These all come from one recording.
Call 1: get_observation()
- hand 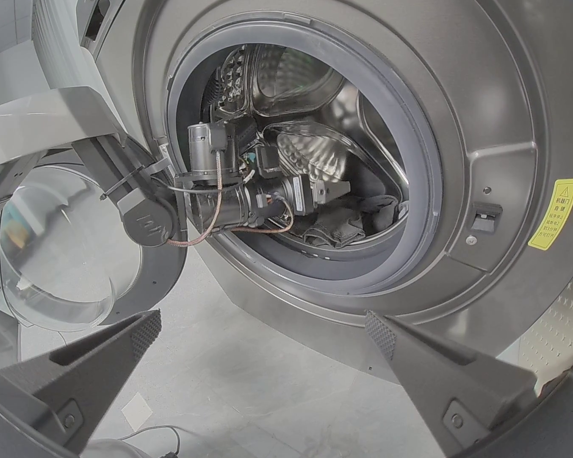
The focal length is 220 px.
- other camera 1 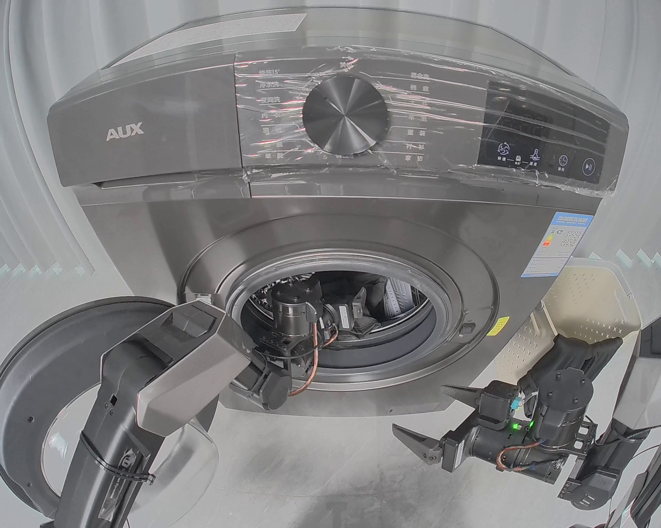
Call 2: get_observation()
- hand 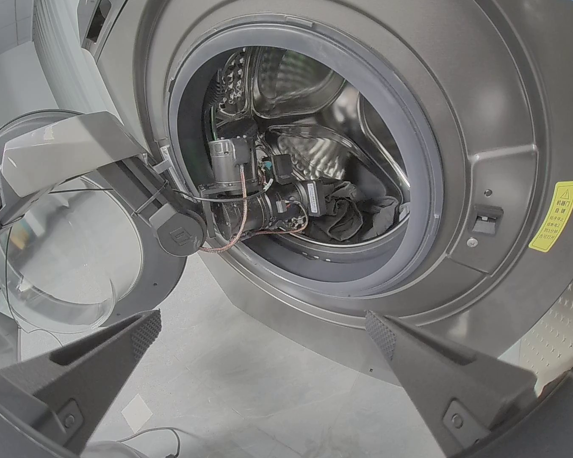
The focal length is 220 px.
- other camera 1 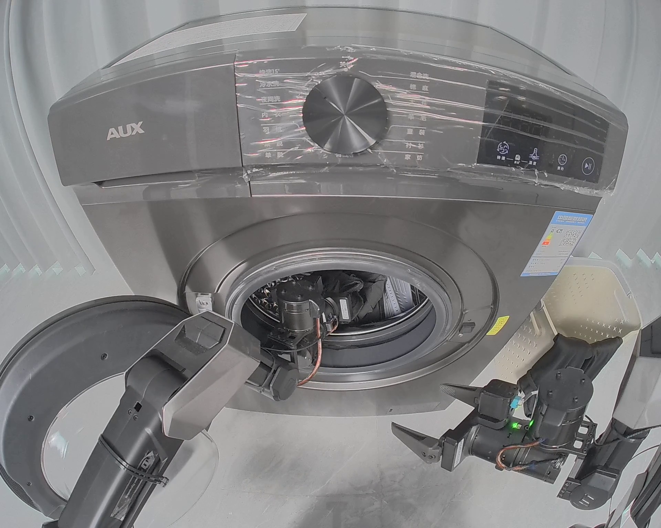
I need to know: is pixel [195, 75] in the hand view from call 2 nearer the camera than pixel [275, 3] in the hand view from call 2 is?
nope
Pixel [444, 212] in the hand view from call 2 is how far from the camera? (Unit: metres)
Maybe 0.140 m.
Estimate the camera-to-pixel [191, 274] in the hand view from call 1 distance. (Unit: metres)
Estimated at 0.821 m.
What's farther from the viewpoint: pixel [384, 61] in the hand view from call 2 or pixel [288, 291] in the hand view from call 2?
Pixel [288, 291] in the hand view from call 2 is deeper.
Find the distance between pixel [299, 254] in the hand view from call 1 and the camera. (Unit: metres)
Depth: 0.356 m.
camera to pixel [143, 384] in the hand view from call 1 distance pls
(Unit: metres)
It's roughly 0.497 m from the lens.
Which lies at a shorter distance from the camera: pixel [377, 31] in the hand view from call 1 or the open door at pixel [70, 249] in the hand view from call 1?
Looks like pixel [377, 31] in the hand view from call 1.
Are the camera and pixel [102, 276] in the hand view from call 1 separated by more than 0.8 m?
nope
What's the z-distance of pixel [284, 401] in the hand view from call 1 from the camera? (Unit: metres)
Close to 0.443 m.
